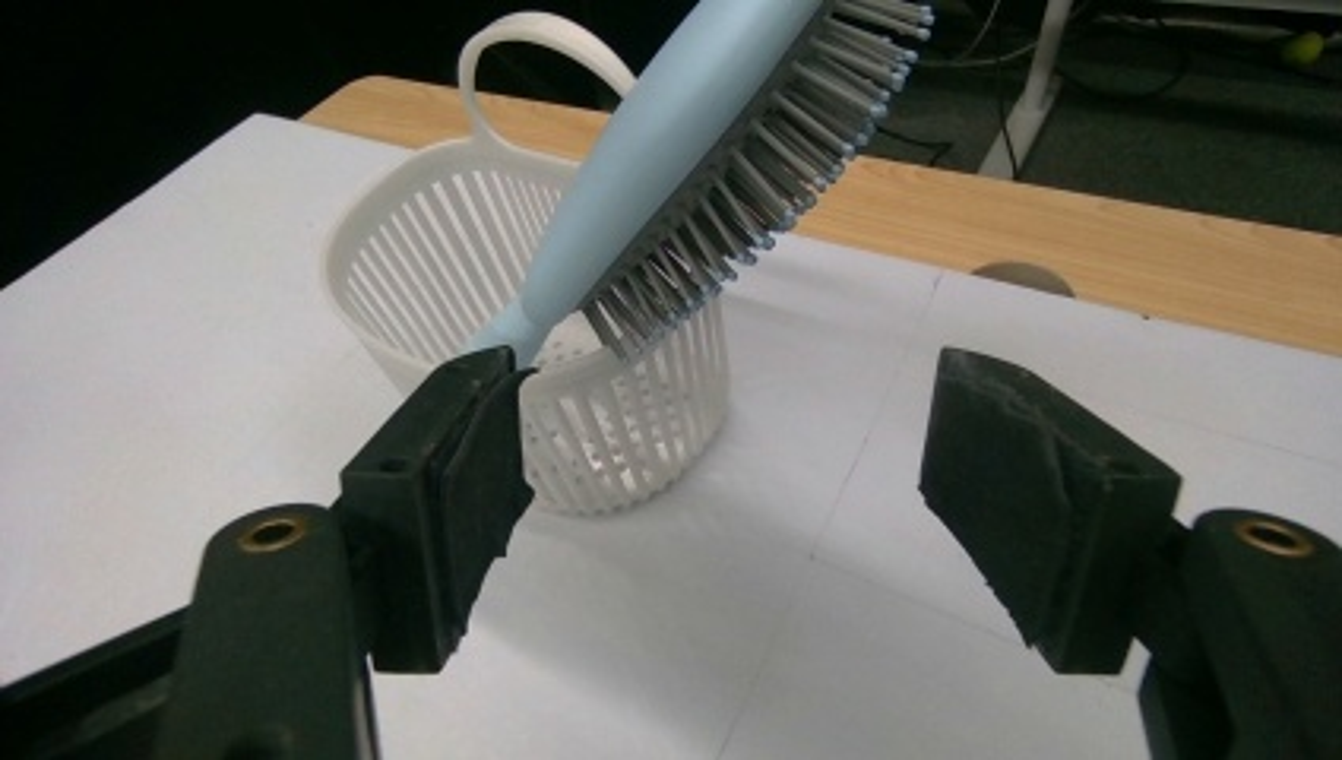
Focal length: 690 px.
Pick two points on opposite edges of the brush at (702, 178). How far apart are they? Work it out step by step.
True size ≈ 3.9 cm
Edge pixels: (616, 114), (773, 232)
Apparent size = √((773 − 616)² + (232 − 114)²) = 196 px
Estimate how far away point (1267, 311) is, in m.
0.289
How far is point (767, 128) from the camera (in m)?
0.128
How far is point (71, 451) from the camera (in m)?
0.324
